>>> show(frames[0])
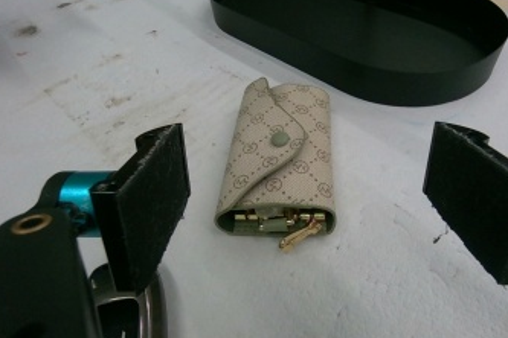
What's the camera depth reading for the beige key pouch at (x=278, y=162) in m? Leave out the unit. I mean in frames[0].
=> 0.175
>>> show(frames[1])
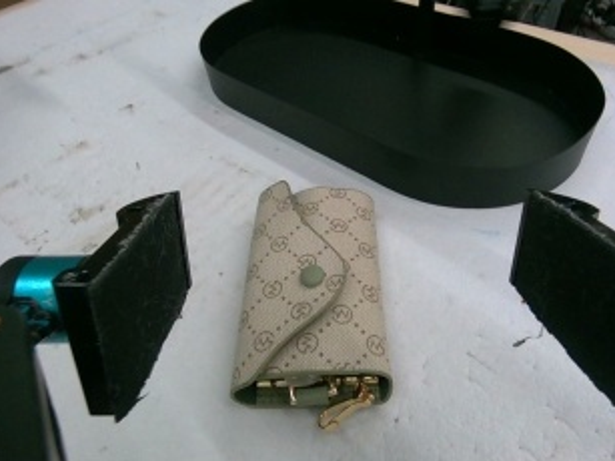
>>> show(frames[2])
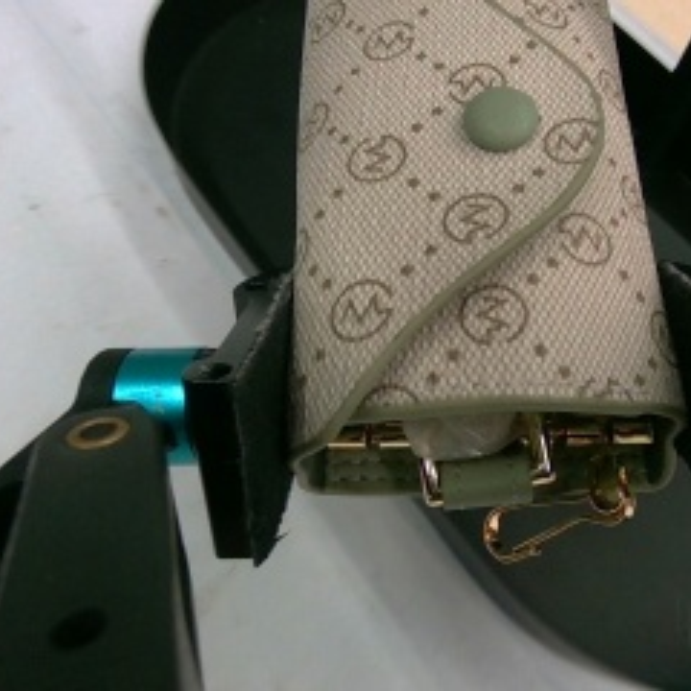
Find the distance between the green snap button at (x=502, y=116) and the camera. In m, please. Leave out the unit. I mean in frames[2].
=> 0.090
